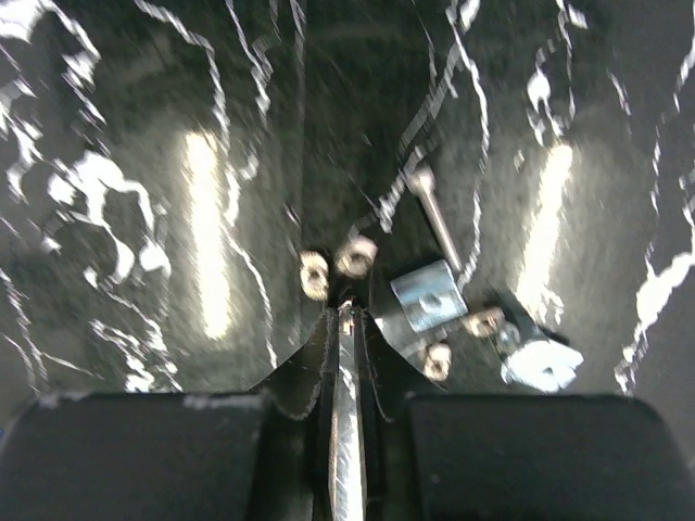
* **camera-to-spot at 51,366 distance:** 161 mm
* **distance from camera to the spot at 363,63:** 118 mm
* **camera-to-spot at 291,152 distance:** 128 mm
* **viewer distance to the spot at 53,287:** 147 mm
* **range to the spot at 381,286:** 147 mm
* **the spot at 675,288 camera range:** 147 mm
* **the spot at 317,211 depth from viewpoint:** 136 mm
